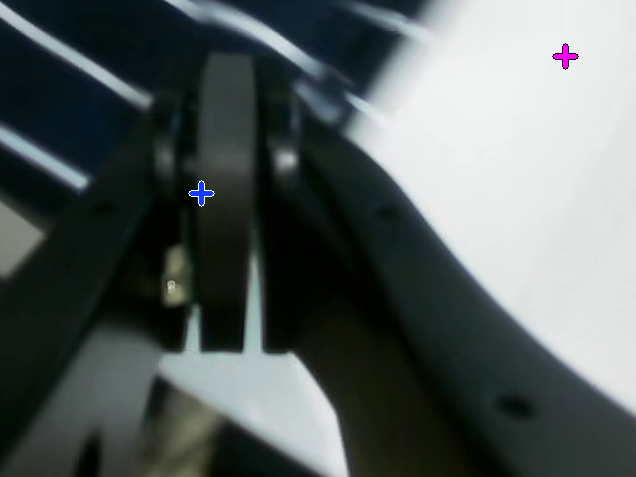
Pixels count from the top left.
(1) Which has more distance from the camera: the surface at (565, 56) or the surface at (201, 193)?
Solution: The surface at (565, 56).
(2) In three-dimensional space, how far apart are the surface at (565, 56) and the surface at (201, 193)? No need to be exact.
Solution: About 16 cm.
